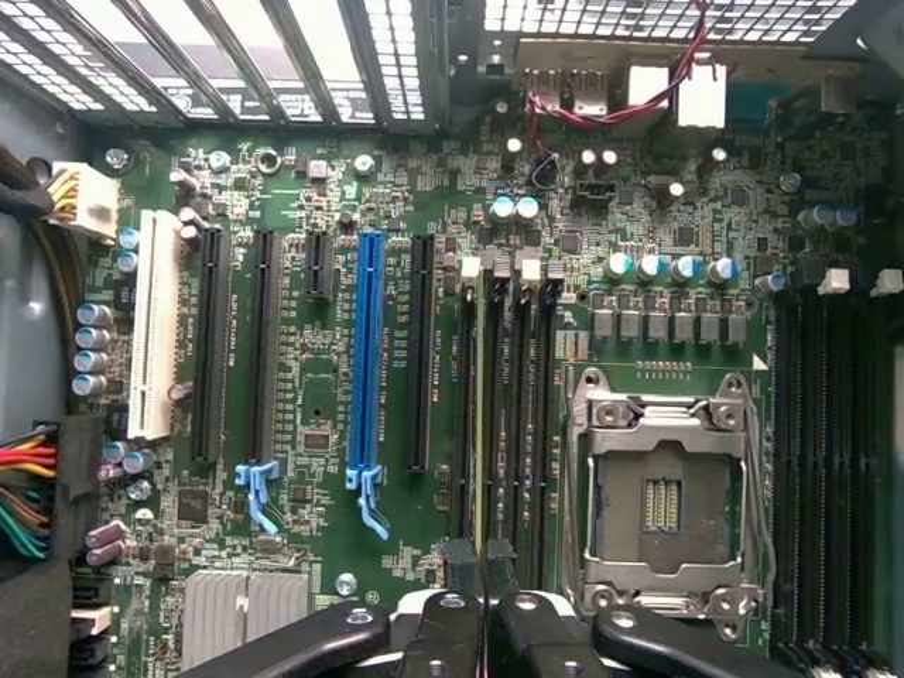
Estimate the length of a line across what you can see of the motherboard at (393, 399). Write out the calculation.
Physical size ≈ 29.4 cm
Opposite edges: (83, 407), (825, 388)
Size in the image = sqrt((825 - 83)^2 + (407 - 388)^2) = 742 px
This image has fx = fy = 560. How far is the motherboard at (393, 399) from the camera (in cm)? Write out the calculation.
Depth = focal length * physical size / size in the image = 560 * 29.4 / 742 = 22.2 cm
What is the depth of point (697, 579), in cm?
21.1
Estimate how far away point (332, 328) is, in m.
0.221
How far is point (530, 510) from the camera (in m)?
0.215
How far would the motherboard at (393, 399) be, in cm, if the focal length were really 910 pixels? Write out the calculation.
Depth = focal length * physical size / size in the image = 910 * 29.4 / 742 = 36.1 cm
